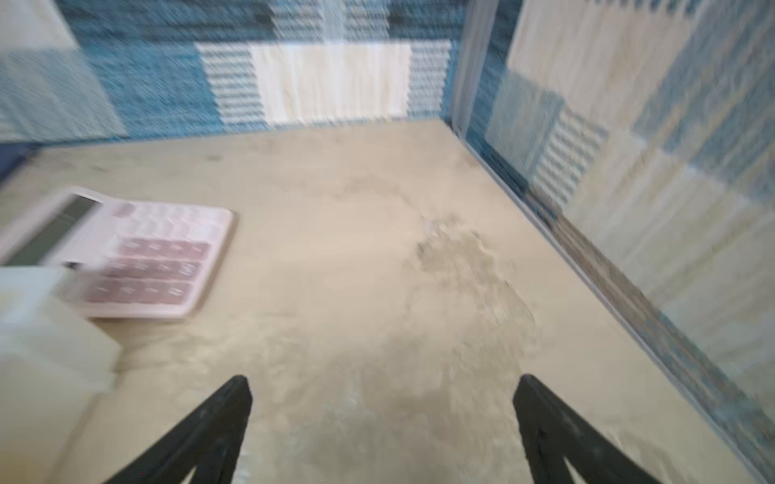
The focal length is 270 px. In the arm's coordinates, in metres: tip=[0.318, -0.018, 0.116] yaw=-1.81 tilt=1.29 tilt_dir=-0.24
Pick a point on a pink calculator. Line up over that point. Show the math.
Pink calculator: pixel (143, 251)
Where the gripper would land: (376, 461)
Error right in the picture ≈ -0.203 m
Error up in the picture ≈ 0.133 m
Picture right, in the arm's axes = (cos(yaw), sin(yaw)) = (cos(-1.81), sin(-1.81)) = (-0.237, -0.972)
Picture up, in the arm's axes = (-sin(yaw), cos(yaw)) = (0.972, -0.237)
Move = error right · picture right + error up · picture up = -0.203 · (-0.237, -0.972) + 0.133 · (0.972, -0.237) = (0.177, 0.166) m
Target = tip + move = (0.318, -0.018) + (0.177, 0.166) = (0.495, 0.148) m
Length of the move = √(0.177² + 0.166²) = 0.243 m
Already lined up (within 0.02 m)? 0.243 ≥ 0.02, so no
